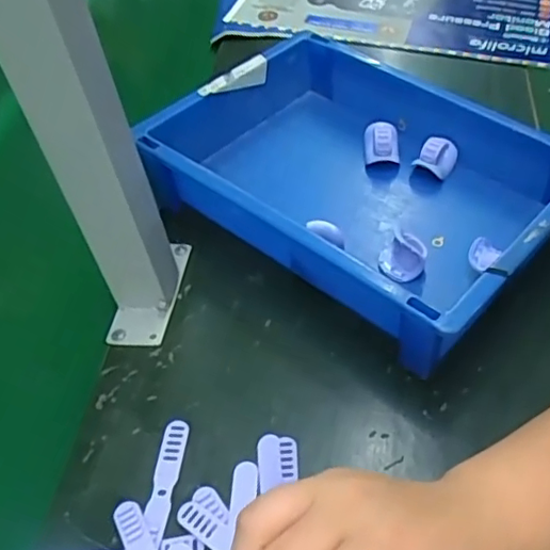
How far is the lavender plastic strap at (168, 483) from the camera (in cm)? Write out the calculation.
Edge pixels: (183, 421), (153, 541)
Actual size ≈ 7.4 cm
Size in the image = sqrt((183 - 153)^2 + (541 - 421)^2) = 124 px
Focal length ≈ 620 px
Depth = focal length * actual size / size in the image = 620 * 7.4 / 124 = 37.0 cm
